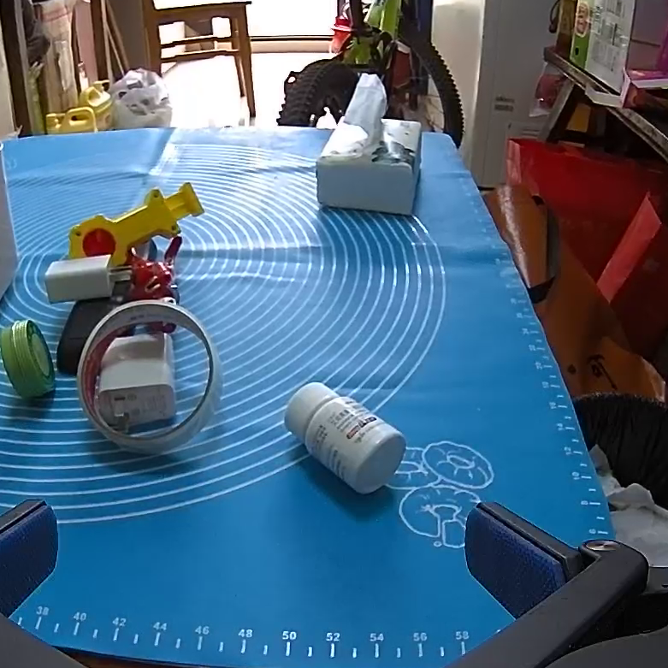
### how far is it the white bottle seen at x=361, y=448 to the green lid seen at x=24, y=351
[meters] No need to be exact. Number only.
0.21

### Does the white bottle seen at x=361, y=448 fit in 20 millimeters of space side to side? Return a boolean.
False

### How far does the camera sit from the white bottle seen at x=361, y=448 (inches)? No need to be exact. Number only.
12

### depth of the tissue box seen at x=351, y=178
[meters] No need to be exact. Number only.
0.57

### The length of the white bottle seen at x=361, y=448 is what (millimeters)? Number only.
68

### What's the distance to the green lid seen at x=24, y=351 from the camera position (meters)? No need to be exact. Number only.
0.37

